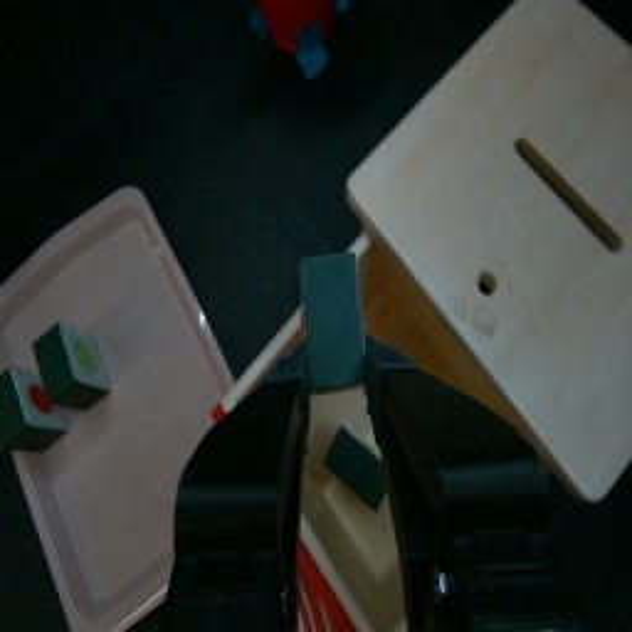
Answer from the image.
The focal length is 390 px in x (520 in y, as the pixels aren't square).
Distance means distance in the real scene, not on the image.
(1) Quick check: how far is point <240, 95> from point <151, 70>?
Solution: Roughly 8.8 centimeters in a straight line.
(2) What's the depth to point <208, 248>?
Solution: The camera is 29.8 centimeters from point <208, 248>.
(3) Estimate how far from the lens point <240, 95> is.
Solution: I'd say 33.3 centimeters.
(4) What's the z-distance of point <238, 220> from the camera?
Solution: 30.2 centimeters or so.
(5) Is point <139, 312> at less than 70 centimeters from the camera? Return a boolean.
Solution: true
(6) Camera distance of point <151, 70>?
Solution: Point <151, 70> sits about 34.8 centimeters away.
